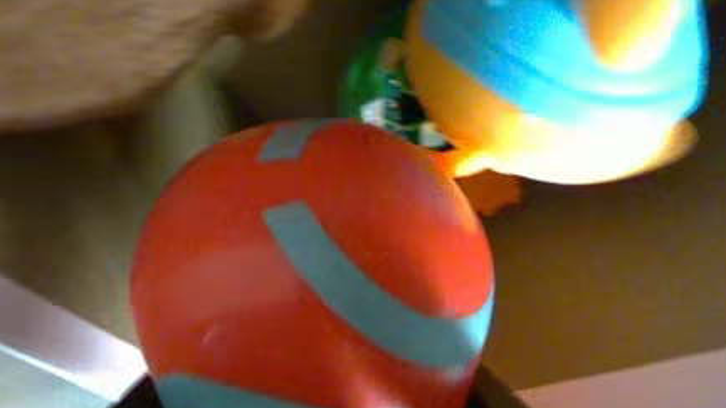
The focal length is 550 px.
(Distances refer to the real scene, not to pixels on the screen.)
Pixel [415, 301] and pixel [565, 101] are 42 millimeters apart.
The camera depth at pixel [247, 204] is 69 millimeters.
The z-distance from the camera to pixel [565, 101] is 86 millimeters.
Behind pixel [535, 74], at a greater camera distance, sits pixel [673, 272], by 31 millimeters.
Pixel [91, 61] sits 76 millimeters from the camera.
